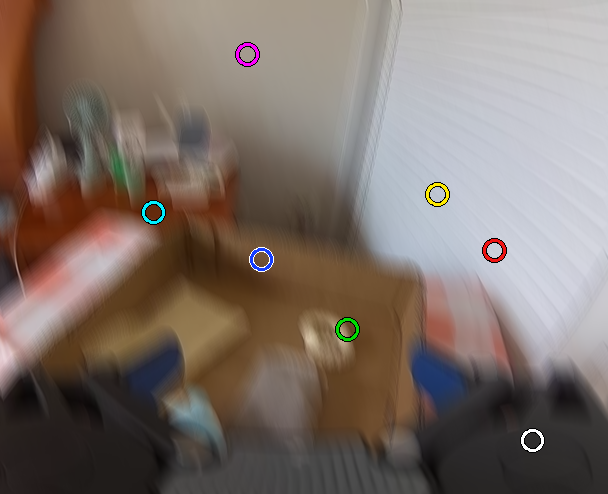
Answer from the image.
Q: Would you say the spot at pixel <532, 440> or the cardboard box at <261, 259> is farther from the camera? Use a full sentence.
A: In this photo, of the spot at pixel <532, 440> and the cardboard box at <261, 259>, the more distant one is the cardboard box at <261, 259>.
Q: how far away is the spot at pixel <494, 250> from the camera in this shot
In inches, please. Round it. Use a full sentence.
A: Seen from the camera, the spot at pixel <494, 250> lies at a depth of 17 inches.
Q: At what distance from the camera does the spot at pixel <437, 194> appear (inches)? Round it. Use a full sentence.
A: The range from the camera to the spot at pixel <437, 194> is 23 inches.
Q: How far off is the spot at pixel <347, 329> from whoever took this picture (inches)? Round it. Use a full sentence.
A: From the lens, the spot at pixel <347, 329> is about 13 inches away.
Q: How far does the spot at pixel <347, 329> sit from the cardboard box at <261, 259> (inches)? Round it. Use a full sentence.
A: As the crow flies, the cardboard box at <261, 259> to the spot at pixel <347, 329> is 4 inches.
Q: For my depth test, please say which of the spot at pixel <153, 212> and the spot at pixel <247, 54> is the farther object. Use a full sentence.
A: Comparing the spot at pixel <247, 54> and the spot at pixel <153, 212>, the more distant object is the spot at pixel <247, 54>.
